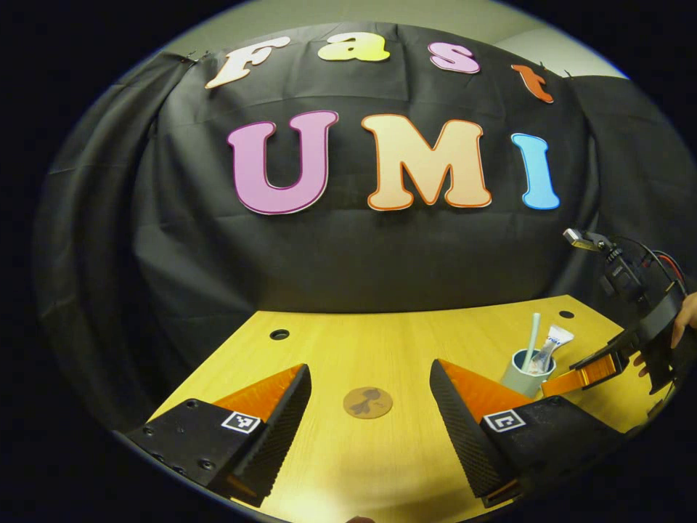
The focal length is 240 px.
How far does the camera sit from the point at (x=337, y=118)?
approximately 0.505 metres
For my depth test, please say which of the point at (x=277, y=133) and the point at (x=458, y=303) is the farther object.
the point at (x=458, y=303)
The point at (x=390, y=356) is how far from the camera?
approximately 0.454 metres
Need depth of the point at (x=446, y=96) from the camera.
approximately 0.474 metres
